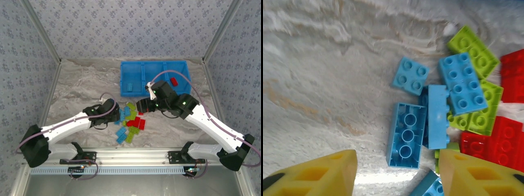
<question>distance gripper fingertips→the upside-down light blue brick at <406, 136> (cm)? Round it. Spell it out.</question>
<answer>Seven centimetres</answer>
